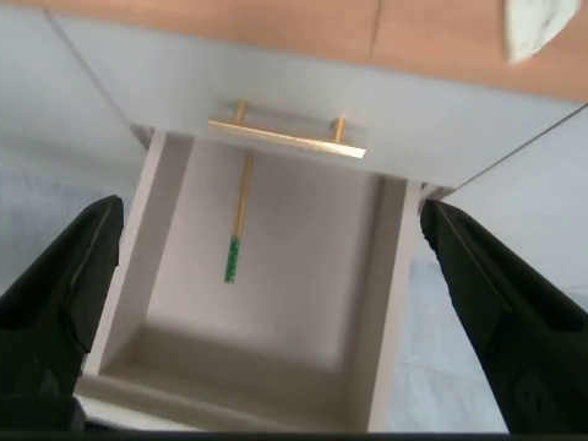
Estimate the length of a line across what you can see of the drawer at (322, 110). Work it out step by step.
Actual span ≈ 38.1 cm
Edges: (93, 70), (519, 146)
Span in pixels = √((519 − 93)² + (146 − 70)²) = 433 px
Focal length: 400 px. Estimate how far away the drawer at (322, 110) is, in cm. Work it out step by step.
Distance = focal length × actual span / span in pixels = 400 × 38.1 / 433 = 35.2 cm
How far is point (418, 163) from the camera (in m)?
0.413
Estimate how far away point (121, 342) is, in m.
0.537
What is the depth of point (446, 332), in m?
0.896
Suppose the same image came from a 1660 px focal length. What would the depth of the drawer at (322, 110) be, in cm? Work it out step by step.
Distance = focal length × actual span / span in pixels = 1660 × 38.1 / 433 = 146.1 cm
